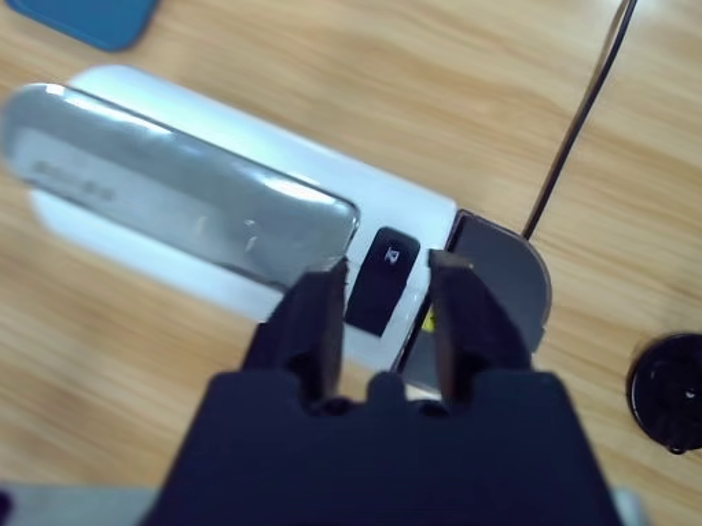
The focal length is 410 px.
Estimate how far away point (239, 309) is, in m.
0.202
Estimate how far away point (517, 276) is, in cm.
22.9
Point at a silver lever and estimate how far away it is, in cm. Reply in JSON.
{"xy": [171, 195], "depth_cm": 18.1}
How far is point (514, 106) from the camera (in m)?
0.389
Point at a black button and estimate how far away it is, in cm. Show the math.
Position in the image: (385, 280)
Edges: (362, 328), (400, 233)
Apparent size = √((400 - 362)² + (328 - 233)²) = 102 px
Real size ≈ 4.6 cm
Distance = focal length · real size / apparent size = 410 · 4.6 / 102 = 18.5 cm
